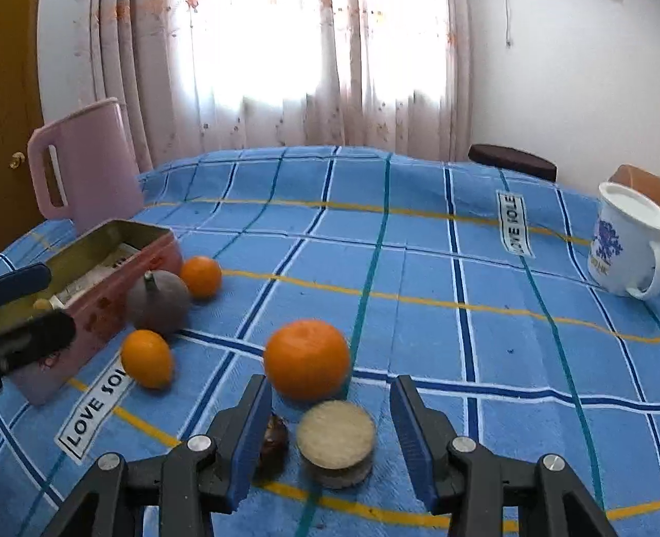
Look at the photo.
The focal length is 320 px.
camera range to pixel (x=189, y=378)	18.0 centimetres
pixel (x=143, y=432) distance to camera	14.2 centimetres
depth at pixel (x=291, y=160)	43.4 centimetres
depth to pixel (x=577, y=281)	25.2 centimetres
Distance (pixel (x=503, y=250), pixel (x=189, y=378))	31.5 centimetres
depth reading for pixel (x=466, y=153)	218.1 centimetres
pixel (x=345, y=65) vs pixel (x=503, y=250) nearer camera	pixel (x=503, y=250)
